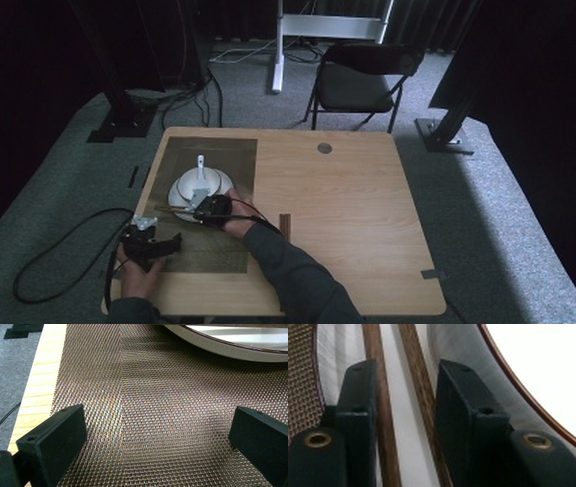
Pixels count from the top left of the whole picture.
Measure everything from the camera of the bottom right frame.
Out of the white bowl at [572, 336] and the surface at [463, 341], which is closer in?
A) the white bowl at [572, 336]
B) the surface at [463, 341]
B) the surface at [463, 341]
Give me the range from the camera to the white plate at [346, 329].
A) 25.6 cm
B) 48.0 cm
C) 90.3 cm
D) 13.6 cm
D) 13.6 cm
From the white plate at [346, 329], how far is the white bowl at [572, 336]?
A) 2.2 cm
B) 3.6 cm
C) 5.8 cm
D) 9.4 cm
D) 9.4 cm
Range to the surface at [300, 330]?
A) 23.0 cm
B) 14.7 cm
B) 14.7 cm
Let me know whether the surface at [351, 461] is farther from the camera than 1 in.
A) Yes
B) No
A) Yes
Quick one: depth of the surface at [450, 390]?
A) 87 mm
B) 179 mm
A) 87 mm
